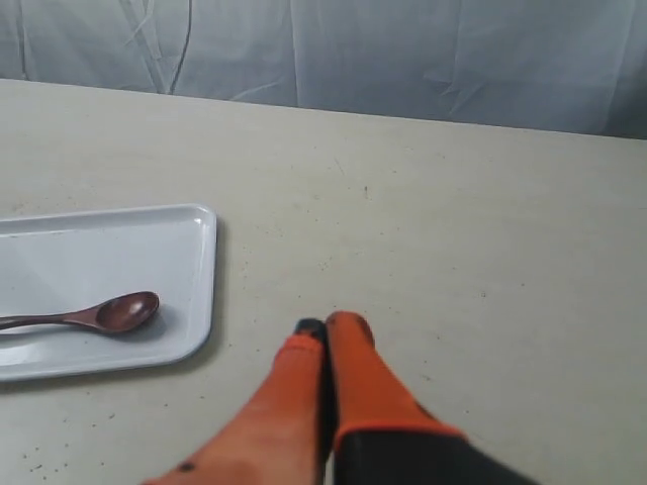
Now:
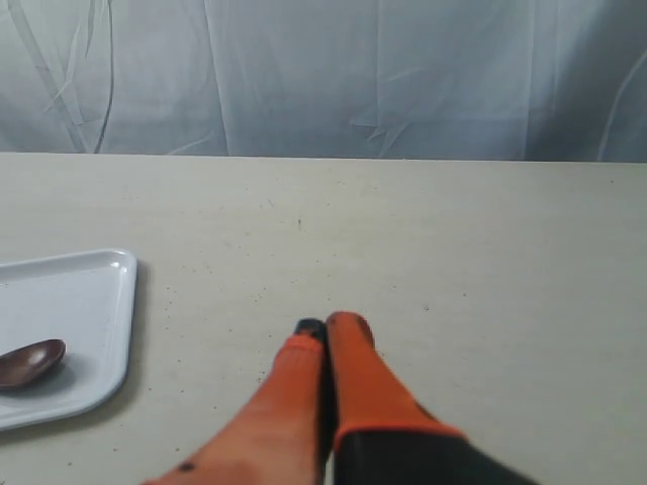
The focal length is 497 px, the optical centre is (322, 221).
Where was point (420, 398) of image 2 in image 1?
[468, 384]
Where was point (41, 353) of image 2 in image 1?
[139, 304]
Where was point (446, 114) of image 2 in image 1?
[526, 76]
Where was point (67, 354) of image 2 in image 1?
[160, 305]
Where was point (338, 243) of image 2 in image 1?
[402, 216]
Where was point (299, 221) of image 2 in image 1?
[366, 189]
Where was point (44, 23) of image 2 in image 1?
out of view
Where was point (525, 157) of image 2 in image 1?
[605, 129]
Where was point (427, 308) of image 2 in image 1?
[483, 295]
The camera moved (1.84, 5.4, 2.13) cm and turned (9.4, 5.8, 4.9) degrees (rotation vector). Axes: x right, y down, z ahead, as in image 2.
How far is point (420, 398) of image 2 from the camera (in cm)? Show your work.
In image 1: (468, 384)
Lens distortion: small
With the camera's turn undone = (468, 384) rotated by (-9.4, -5.8, -4.9) degrees = (440, 463)
Shift in y = 463 - 398 = 65 px
Pixels from centre = 463 - 221 = 242 px
Depth = (focal length · move down - pixels from centre · move ahead) / shift = (497 · 5.4 - 242 · 2.13) / 65 = (2683.8 - 515.46) / 65 = 2168.34 / 65 = 33.4 cm
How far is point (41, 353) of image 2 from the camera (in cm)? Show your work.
In image 1: (139, 304)
Lens distortion: small
With the camera's turn undone = (139, 304) rotated by (-9.4, -5.8, -4.9) degrees = (82, 416)
Shift in y = 416 - 353 = 63 px
Pixels from centre = 416 - 221 = 195 px
Depth = (focal length · move down - pixels from centre · move ahead) / shift = (497 · 5.4 - 195 · 2.13) / 63 = (2683.8 - 415.35) / 63 = 2268.45 / 63 = 36.0 cm
